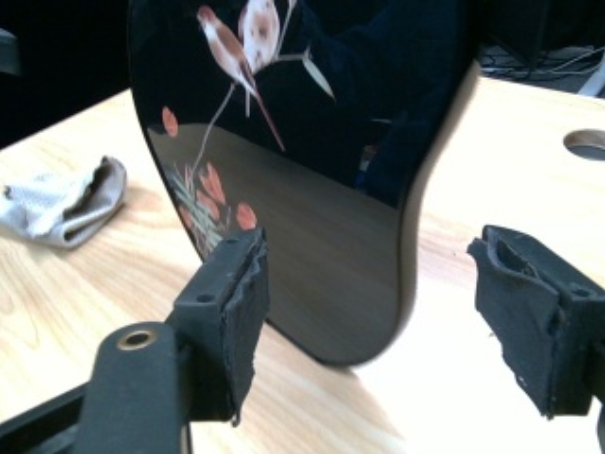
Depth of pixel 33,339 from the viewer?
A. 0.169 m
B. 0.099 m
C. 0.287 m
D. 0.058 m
C
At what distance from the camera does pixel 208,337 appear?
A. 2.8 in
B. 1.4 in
A
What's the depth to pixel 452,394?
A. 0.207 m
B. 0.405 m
A
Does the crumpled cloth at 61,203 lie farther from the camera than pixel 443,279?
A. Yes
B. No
A
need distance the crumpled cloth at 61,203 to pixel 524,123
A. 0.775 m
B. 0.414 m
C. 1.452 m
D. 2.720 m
B
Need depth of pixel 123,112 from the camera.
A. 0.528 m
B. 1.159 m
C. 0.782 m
A
